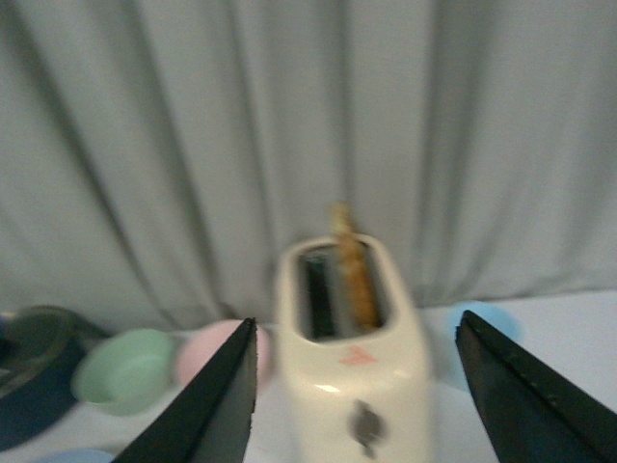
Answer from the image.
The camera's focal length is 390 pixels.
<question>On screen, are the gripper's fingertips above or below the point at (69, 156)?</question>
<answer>Below.</answer>
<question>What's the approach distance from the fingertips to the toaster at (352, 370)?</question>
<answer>0.131 m.</answer>
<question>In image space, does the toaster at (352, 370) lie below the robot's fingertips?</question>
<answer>Yep.</answer>
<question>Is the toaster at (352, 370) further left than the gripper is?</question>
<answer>nope</answer>
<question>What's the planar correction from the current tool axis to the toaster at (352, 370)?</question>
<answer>0.026 m right, 0.172 m down.</answer>
